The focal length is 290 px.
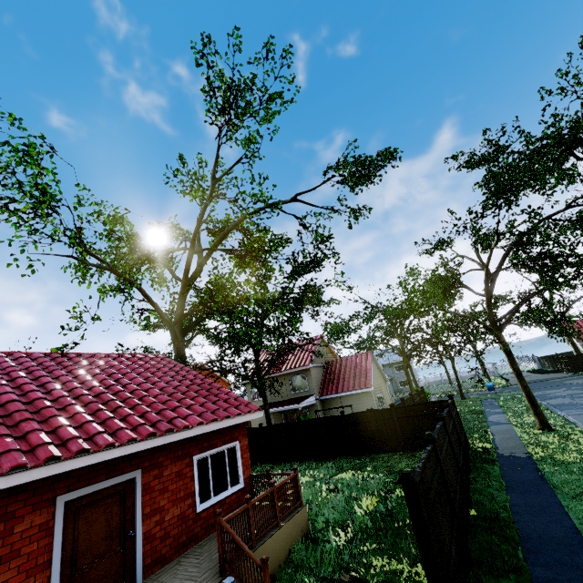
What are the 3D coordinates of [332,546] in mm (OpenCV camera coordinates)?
(1101, 6916, 7918)

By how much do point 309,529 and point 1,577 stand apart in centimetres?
711

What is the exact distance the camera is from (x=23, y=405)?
263 inches

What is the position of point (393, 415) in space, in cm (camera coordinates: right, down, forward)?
(555, 679, 1591)

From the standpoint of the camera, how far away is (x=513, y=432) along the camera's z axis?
16.0 meters

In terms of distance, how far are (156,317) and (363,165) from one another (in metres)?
17.8

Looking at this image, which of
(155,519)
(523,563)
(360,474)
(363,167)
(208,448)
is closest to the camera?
(523,563)

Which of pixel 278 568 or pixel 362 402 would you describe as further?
pixel 362 402

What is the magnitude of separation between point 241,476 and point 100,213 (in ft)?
64.6

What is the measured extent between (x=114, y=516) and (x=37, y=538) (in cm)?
143

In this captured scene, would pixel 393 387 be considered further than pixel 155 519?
Yes

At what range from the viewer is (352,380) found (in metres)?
27.4

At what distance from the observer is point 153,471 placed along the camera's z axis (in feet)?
24.5

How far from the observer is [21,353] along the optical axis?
9633 mm

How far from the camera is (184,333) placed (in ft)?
69.4

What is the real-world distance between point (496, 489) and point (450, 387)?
44.6 meters

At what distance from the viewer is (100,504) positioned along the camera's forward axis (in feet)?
20.9

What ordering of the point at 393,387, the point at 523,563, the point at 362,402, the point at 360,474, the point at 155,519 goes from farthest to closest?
the point at 393,387
the point at 362,402
the point at 360,474
the point at 155,519
the point at 523,563

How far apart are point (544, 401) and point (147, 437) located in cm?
2991

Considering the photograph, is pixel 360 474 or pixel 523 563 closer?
pixel 523 563

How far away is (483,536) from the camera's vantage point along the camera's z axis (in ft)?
23.6

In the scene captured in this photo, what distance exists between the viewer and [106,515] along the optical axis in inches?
252

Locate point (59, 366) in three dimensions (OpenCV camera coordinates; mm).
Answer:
(-7605, 2465, 9562)
